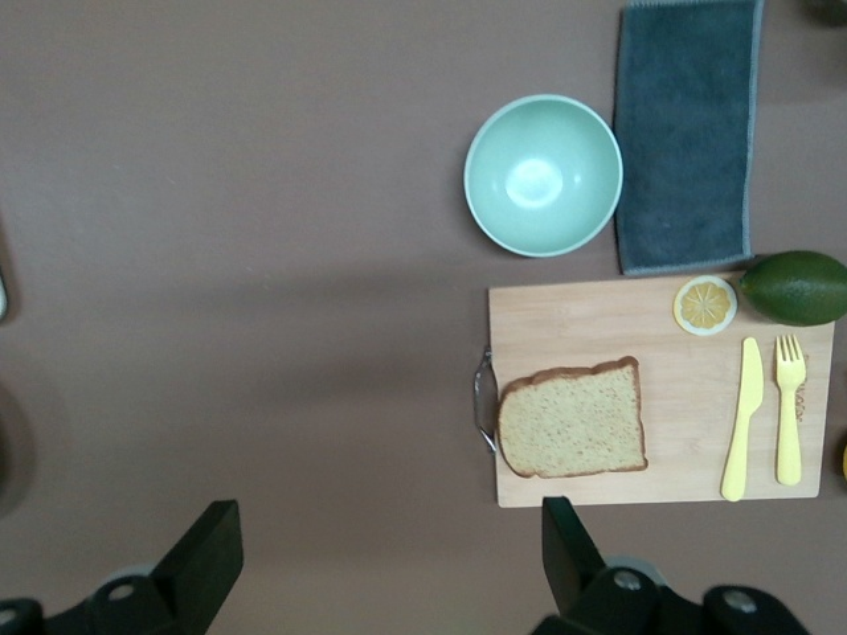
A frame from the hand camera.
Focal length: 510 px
- the wooden board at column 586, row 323 along-axis offset from the fingertips: 0.340 metres.
- claw tip to the slice at column 569, row 422 distance: 0.383 metres.
- the wooden board vertical misalignment, end effector frame: Up 0.017 metres.
- side offset from the jaws to the wooden board: Right 0.171 metres.
